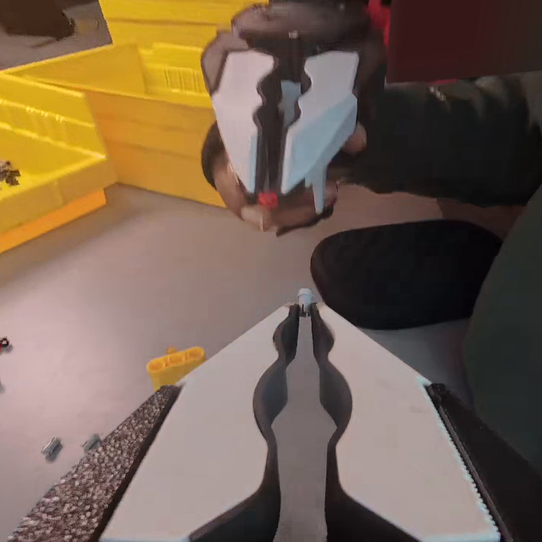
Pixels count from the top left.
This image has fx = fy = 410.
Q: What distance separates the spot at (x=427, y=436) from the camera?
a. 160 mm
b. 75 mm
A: b.
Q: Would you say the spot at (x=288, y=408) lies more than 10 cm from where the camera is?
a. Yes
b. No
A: a.
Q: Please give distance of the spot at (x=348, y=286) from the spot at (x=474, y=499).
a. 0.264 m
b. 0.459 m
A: a.
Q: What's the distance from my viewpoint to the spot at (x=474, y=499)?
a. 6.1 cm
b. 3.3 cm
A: a.
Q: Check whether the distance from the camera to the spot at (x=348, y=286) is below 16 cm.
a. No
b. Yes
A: a.
